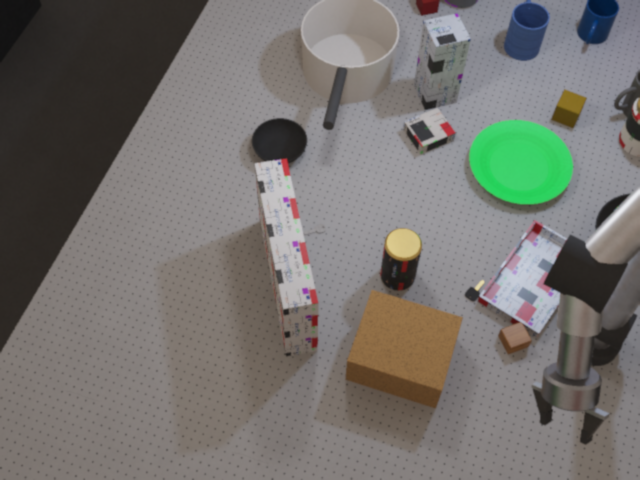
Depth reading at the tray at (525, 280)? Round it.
~1.7 m.
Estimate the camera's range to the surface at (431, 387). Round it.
~1.5 m.
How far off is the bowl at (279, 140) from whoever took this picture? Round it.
~1.8 m.
